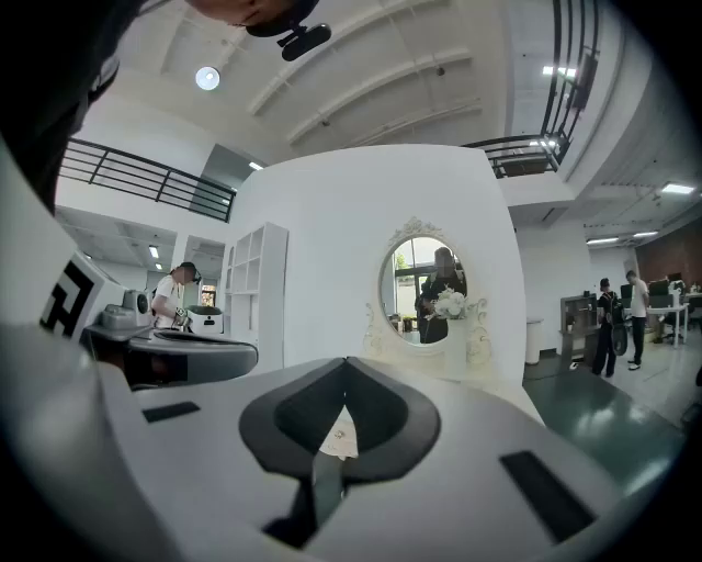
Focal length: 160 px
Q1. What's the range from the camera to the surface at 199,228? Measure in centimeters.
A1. Approx. 244.2 cm.

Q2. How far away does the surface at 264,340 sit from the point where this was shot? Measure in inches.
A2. Approx. 48.3 in.

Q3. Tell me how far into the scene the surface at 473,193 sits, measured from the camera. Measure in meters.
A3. Approx. 0.663 m.

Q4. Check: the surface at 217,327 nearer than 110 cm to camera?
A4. No.

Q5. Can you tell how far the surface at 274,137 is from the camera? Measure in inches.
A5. Approx. 150.2 in.

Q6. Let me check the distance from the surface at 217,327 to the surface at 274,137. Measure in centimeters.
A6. Approx. 528.3 cm.

